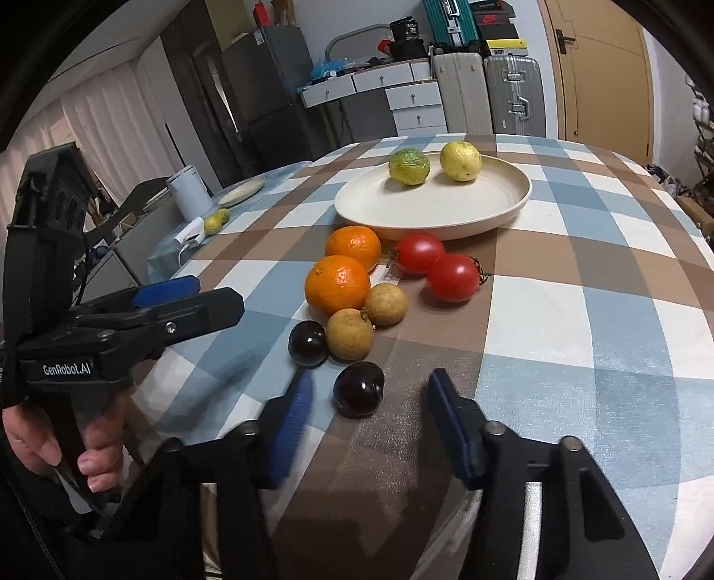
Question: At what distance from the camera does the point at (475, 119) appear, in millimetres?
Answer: 1393 millimetres

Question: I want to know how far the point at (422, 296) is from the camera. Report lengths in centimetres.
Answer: 17.5 centimetres

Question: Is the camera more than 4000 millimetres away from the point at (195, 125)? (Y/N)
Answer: N

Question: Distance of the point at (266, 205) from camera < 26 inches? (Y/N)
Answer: Y

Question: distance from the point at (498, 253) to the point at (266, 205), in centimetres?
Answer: 36.7 centimetres

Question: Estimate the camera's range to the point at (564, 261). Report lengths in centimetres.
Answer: 16.3 centimetres

